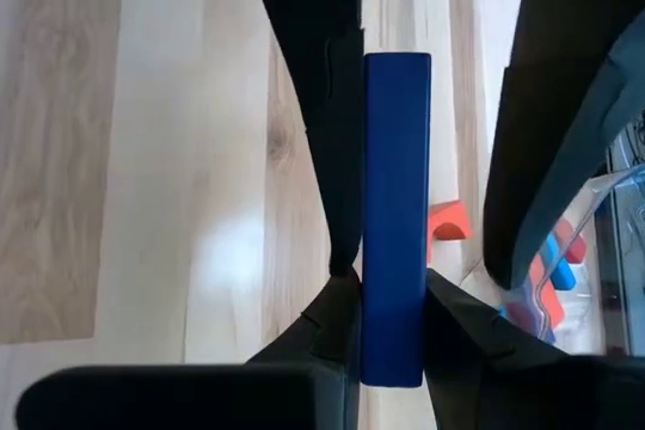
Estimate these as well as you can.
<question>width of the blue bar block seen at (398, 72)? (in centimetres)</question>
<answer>approximately 1.4 centimetres</answer>
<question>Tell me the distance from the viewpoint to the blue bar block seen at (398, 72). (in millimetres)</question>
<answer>approximately 85 millimetres</answer>
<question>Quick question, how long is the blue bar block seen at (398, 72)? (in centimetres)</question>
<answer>approximately 7.5 centimetres</answer>
